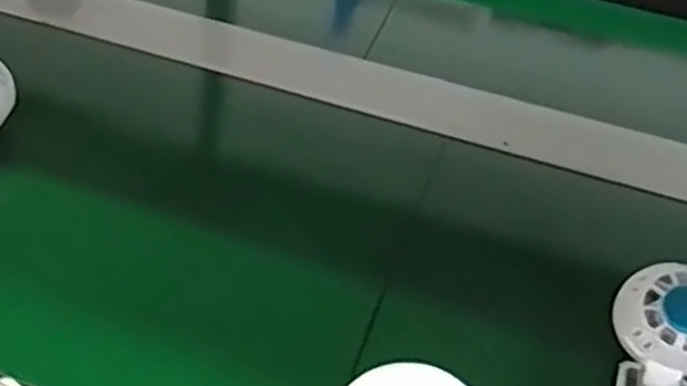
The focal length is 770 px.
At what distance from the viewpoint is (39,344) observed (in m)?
0.498

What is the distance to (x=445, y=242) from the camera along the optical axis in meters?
1.415

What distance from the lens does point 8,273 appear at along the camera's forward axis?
1.647 feet

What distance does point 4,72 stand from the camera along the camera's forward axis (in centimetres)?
55.7

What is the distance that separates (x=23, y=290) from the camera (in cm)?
50.3

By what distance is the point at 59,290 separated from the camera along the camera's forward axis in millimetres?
510

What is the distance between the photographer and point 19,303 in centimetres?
50.0

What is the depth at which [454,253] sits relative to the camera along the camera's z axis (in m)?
1.418

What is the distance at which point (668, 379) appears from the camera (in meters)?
0.452
